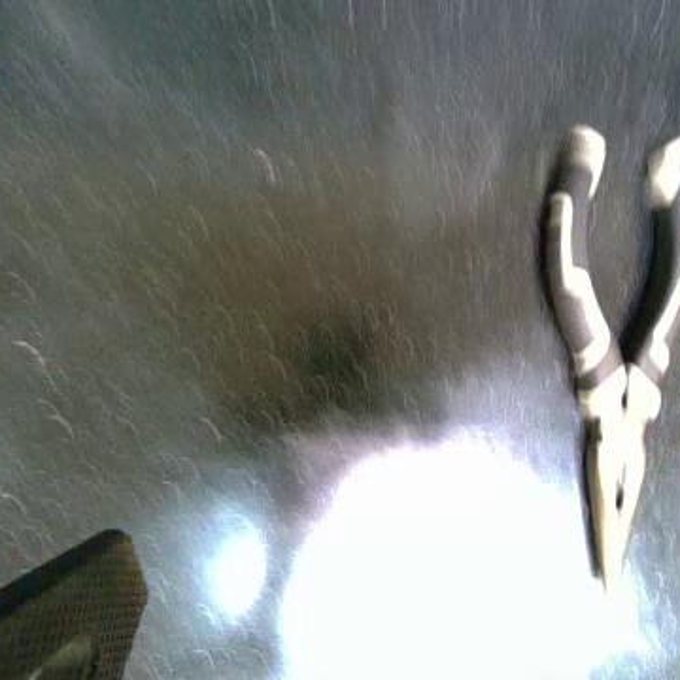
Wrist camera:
Query: if the hand moves 8cm straight ahead, does it still fall short of the pliers
Result: Yes
Query: How far laterally do the gripper fingers have to travel to be aligned with the pliers?
Result: 6.9cm right
